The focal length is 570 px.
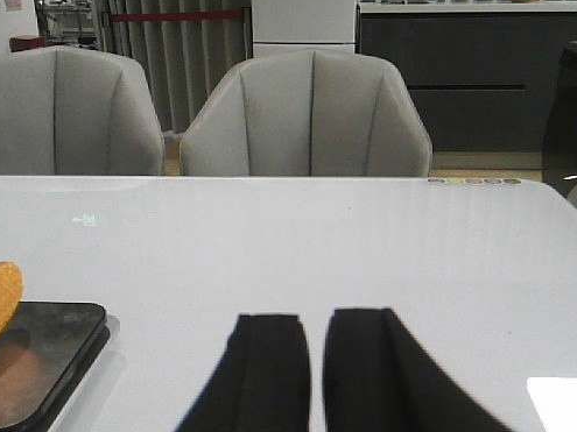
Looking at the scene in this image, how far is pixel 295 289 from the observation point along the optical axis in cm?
56.3

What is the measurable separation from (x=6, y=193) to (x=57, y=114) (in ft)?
1.30

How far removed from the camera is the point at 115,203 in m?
0.80

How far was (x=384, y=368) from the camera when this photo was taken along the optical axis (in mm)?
102

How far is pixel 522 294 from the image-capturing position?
545 mm

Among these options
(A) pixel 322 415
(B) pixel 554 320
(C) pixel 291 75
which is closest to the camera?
(A) pixel 322 415

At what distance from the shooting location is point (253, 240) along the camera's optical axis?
67.5 centimetres

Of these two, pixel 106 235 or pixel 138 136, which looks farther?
pixel 138 136

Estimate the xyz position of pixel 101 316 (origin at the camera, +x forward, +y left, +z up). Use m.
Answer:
(0.450, 0.143, -0.077)

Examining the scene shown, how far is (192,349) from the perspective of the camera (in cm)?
47.2

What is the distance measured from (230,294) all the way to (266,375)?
1.534 feet

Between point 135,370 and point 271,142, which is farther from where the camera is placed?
point 271,142

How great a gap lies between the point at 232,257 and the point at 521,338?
303 mm

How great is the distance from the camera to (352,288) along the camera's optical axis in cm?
56.3

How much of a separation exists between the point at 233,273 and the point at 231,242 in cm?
7.8

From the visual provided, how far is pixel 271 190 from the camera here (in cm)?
84.1

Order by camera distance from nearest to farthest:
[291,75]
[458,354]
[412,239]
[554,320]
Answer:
[458,354], [554,320], [412,239], [291,75]

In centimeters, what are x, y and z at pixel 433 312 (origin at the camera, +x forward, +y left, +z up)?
(51.8, -13.0, -8.7)

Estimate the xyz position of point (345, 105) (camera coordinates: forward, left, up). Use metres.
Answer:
(1.131, -0.114, 0.220)

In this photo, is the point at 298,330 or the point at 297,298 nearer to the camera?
the point at 298,330

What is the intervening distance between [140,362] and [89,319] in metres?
0.05

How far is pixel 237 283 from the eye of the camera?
0.58 metres

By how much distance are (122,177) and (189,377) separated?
538mm
